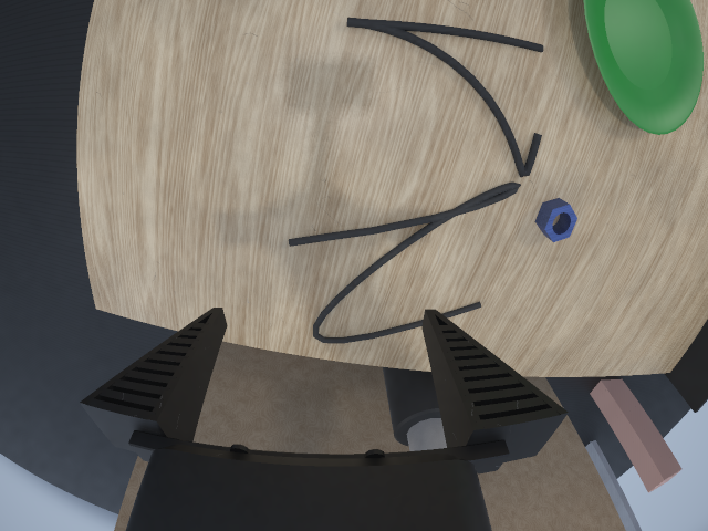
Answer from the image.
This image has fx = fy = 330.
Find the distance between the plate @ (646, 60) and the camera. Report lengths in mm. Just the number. 176
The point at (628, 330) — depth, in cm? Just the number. 34.6
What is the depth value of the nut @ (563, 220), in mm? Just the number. 251
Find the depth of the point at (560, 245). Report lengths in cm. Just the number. 27.2
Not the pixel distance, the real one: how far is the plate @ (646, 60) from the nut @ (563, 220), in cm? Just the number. 18.8
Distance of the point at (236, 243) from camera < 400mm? Yes
